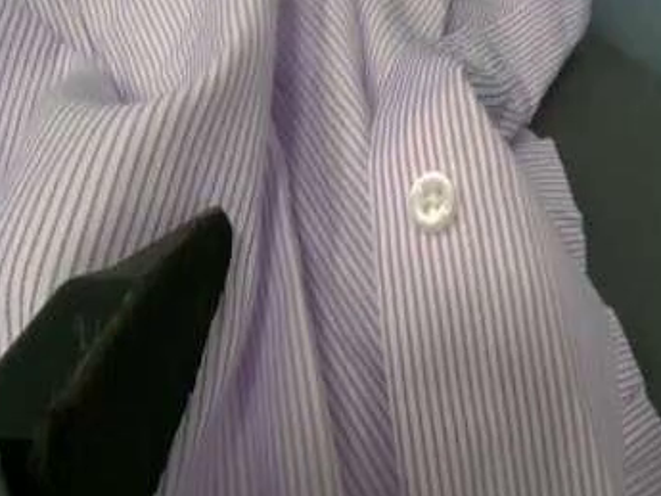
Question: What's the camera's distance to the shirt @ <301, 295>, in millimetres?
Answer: around 157 millimetres

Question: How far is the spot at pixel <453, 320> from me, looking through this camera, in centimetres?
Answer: around 14.0 centimetres

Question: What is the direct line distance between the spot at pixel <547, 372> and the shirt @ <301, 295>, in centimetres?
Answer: around 6.1 centimetres

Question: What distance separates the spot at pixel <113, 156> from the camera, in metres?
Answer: around 0.146 metres

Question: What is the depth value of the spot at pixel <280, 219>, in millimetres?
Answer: around 165 millimetres

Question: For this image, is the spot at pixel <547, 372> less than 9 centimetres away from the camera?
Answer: no

